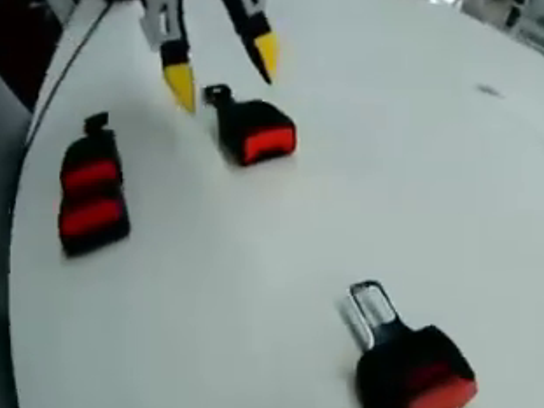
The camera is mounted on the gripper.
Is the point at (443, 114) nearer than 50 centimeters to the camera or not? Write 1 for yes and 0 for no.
1

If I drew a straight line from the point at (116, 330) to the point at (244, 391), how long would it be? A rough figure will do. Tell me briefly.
Around 8 centimeters, point to point.

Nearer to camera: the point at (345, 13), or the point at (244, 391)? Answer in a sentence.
The point at (244, 391) is closest.

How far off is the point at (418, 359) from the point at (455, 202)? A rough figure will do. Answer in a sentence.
I'd say 17 centimeters.

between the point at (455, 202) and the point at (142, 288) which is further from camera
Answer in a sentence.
My answer is the point at (455, 202).

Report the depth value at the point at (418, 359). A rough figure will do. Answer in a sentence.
The camera is 15 centimeters from the point at (418, 359).

